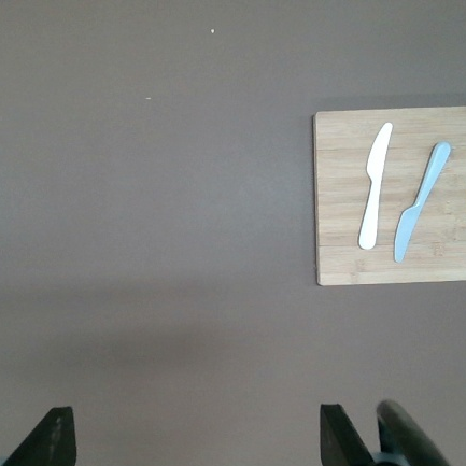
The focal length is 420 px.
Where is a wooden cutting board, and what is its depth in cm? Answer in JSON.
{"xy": [454, 244], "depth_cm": 57.7}
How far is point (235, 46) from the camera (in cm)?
56.9
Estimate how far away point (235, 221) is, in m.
0.585
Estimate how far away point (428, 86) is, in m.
0.571
